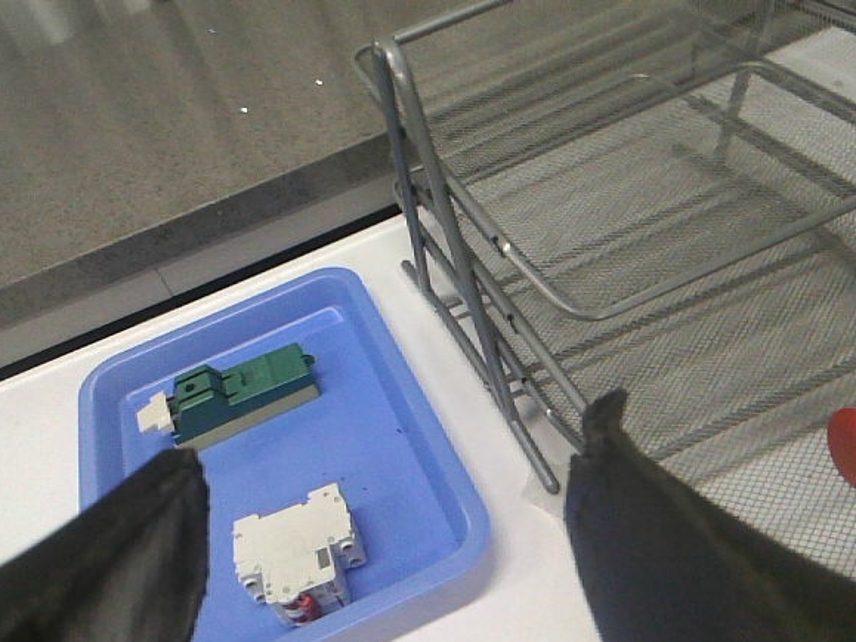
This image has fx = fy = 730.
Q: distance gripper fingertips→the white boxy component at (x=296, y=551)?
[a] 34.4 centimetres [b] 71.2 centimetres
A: a
